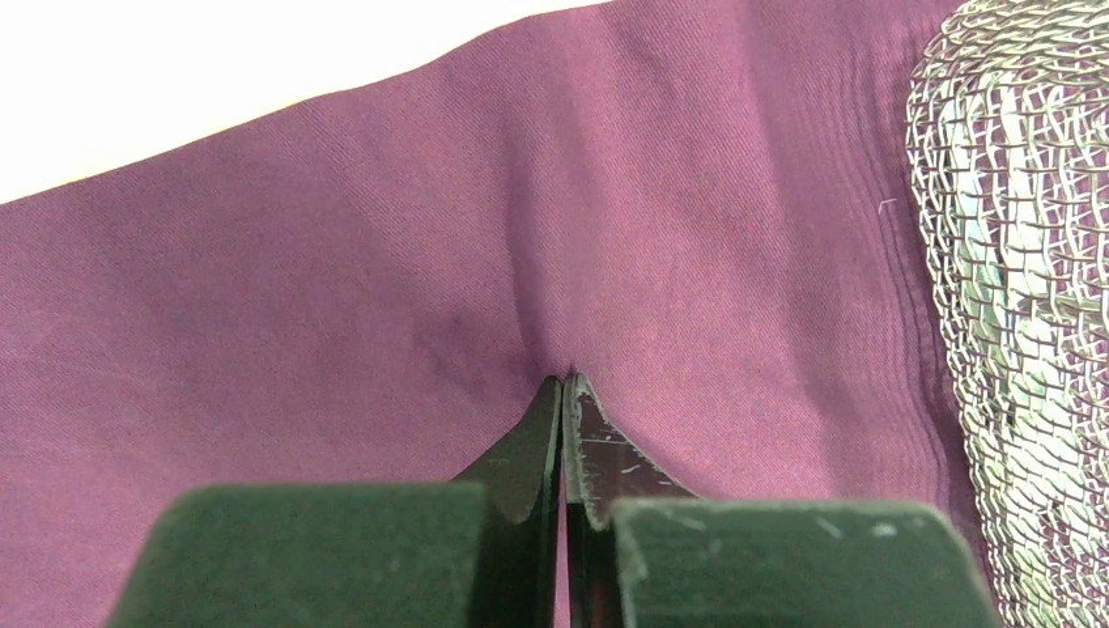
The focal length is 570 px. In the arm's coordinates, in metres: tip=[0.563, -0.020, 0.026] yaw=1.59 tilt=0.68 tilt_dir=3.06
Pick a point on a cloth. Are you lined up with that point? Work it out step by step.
Cloth: at (602, 202)
Spot straight below the gripper: (558, 382)
Error right in the image ≈ 0.011 m
Error up in the image ≈ 0.048 m
Image right, in the arm's axes = (cos(yaw), sin(yaw)) = (cos(1.59), sin(1.59)) = (-0.019, 1.000)
Image up, in the arm's axes = (-sin(yaw), cos(yaw)) = (-1.000, -0.019)
Move = error right × image right + error up × image up = 0.011 × (-0.019, 1.000) + 0.048 × (-1.000, -0.019) = (-0.048, 0.010) m
New position = tip + move = (0.563, -0.020) + (-0.048, 0.010) = (0.515, -0.010) m
Distance to move = √((-0.048)² + 0.010²) = 0.049 m
Lined up (within 0.02 m)? 0.049 ≥ 0.02, so no
